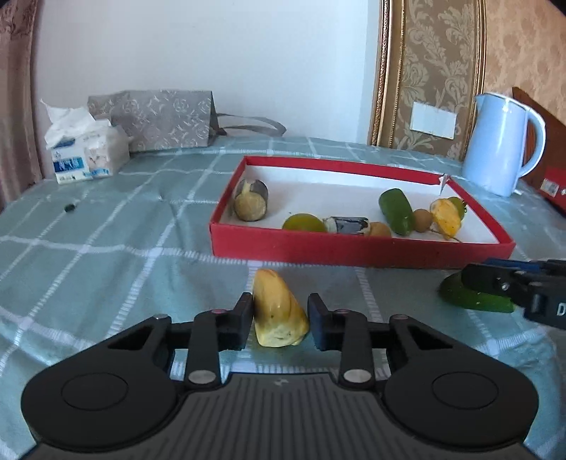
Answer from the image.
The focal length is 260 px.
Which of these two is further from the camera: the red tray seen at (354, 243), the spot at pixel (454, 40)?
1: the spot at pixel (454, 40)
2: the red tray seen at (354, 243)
1
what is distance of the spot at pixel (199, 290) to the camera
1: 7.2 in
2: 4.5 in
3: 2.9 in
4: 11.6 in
1
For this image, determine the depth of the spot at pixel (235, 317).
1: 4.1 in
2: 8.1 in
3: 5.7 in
1
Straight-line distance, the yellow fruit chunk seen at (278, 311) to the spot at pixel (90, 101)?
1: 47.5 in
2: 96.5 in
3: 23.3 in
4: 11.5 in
3
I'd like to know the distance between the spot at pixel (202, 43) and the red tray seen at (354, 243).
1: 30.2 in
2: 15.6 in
1
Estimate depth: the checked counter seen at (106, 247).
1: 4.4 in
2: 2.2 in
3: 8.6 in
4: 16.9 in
3
